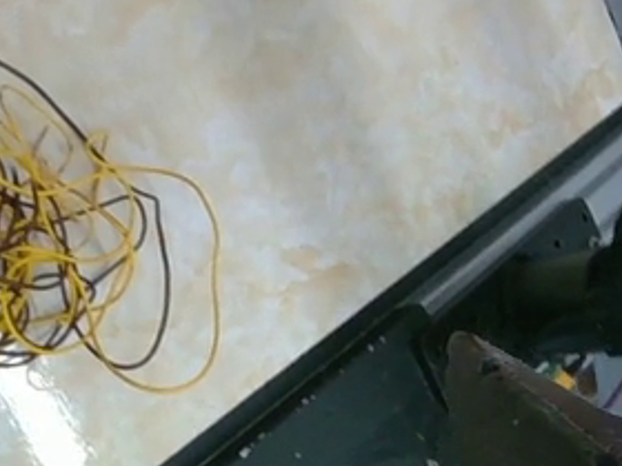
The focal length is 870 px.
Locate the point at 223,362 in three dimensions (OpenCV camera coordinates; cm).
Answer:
(-4.3, 6.3, 42.0)

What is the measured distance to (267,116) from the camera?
462 millimetres

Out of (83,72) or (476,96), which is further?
(476,96)

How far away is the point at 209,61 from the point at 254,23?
4.0cm

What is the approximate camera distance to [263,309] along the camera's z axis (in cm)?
44.2

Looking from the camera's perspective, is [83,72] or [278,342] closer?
[83,72]

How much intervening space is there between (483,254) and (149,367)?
9.65 inches

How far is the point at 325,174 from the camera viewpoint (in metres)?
0.484

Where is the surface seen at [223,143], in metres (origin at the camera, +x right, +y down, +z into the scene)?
(-0.045, -0.045, 0.440)

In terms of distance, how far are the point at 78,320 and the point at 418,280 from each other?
22.1 cm

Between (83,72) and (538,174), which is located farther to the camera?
(538,174)

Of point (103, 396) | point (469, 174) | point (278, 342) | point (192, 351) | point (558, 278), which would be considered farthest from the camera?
point (469, 174)

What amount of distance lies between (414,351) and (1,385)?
0.802 ft

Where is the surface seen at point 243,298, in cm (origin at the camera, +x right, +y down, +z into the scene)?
(-3.4, 3.3, 43.4)

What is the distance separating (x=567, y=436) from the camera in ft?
0.339

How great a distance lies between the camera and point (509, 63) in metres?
0.612

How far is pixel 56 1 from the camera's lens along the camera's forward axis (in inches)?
15.28

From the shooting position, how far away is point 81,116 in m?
0.388

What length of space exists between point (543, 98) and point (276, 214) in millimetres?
263

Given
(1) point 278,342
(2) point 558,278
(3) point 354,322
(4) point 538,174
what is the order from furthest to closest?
1. (4) point 538,174
2. (2) point 558,278
3. (3) point 354,322
4. (1) point 278,342

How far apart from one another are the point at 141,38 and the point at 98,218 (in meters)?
0.094

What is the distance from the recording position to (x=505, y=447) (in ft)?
0.400

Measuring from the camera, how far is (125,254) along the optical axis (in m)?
0.393
